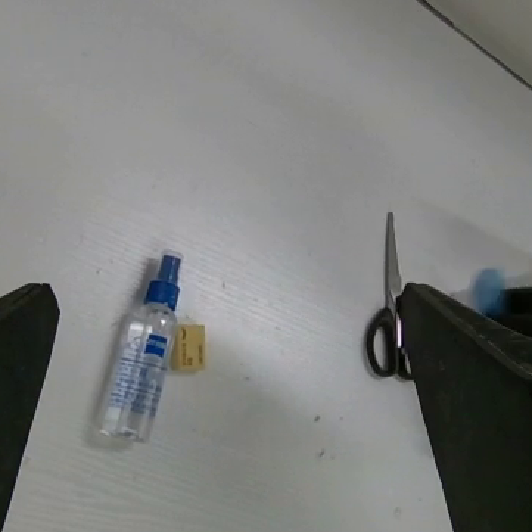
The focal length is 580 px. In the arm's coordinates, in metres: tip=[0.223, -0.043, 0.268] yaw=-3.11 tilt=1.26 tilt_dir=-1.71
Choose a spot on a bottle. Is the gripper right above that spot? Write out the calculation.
Bottle: at (139, 367)
Where the gripper would land: (50, 373)
Error right in the picture ≈ 0.050 m
Error up in the picture ≈ 0.003 m
Picture right, in the arm's axes = (cos(yaw), sin(yaw)) = (cos(-3.11), sin(-3.11)) = (-1.000, -0.032)
Picture up, in the arm's axes = (-sin(yaw), cos(yaw)) = (0.032, -1.000)
Move = error right × picture right + error up × picture up = 0.050 × (-1.000, -0.032) + 0.003 × (0.032, -1.000) = (-0.050, -0.005) m
Goal = tip + move = (0.223, -0.043) + (-0.050, -0.005) = (0.173, -0.048) m
Length of the move = √((-0.050)² + (-0.005)²) = 0.050 m
Lined up (within 0.02 m)? 0.050 ≥ 0.02, so no
